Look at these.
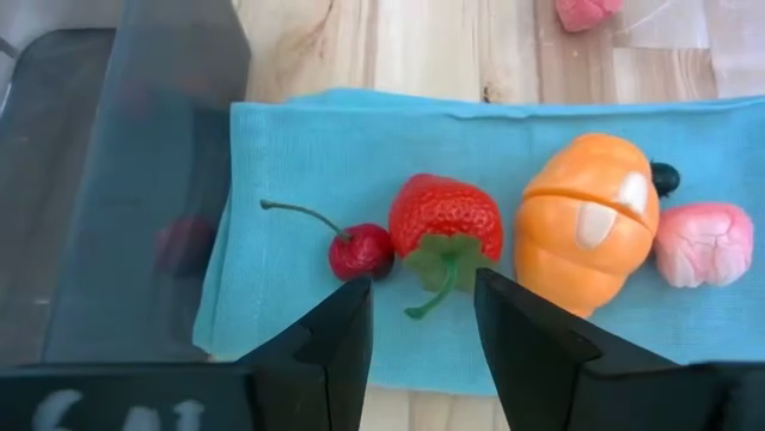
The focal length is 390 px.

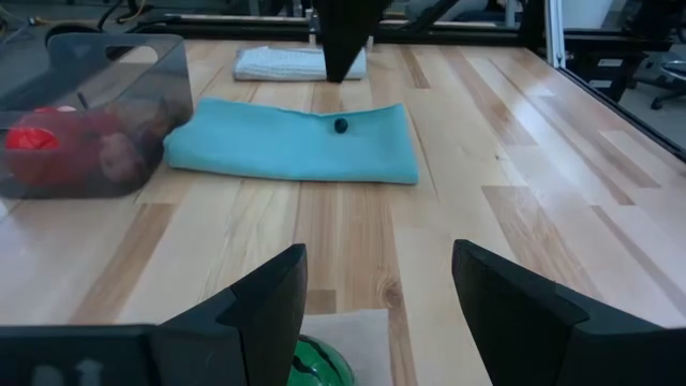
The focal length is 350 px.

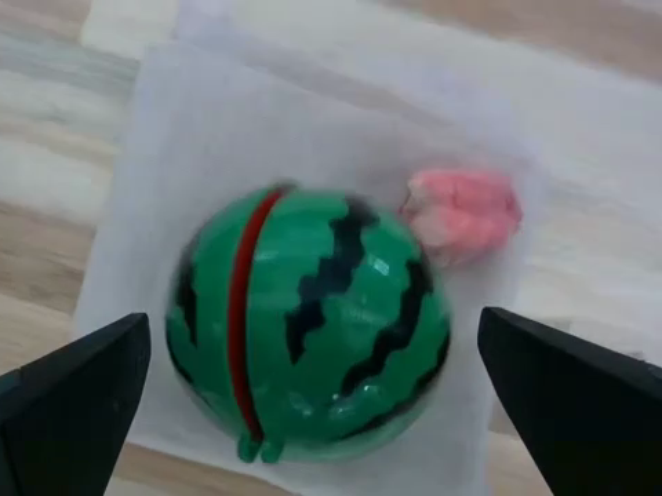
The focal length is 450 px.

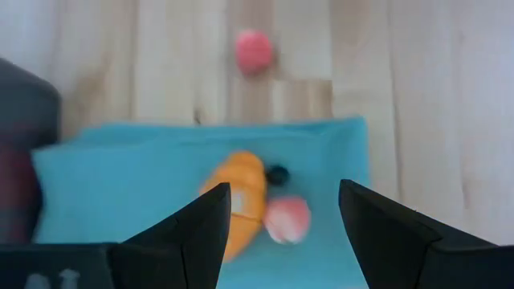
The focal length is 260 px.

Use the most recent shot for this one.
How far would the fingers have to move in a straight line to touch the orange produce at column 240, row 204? The orange produce at column 240, row 204 is 4.9 cm away.
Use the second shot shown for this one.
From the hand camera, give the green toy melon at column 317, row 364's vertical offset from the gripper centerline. Move 4.3 cm down.
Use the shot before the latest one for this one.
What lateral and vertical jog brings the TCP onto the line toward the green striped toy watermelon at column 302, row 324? Translate 0.4 cm left and 1.5 cm up.
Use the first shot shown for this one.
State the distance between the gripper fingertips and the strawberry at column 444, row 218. Estimated at 2.3 cm.
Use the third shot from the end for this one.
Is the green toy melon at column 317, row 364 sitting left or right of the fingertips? Left, as far as I can tell.
